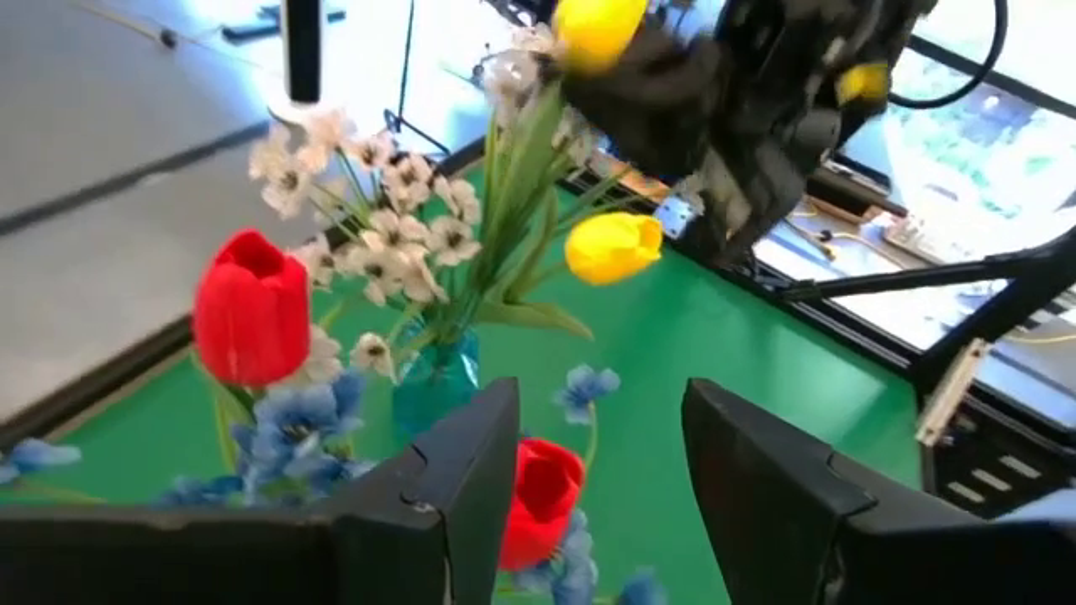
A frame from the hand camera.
Estimate depth: the red tulip located at [253, 299]. ~0.157 m.
Give the true size of the red tulip located at [253, 299] along its longest axis. ~0.049 m.
The blue vase — depth? ~0.437 m.
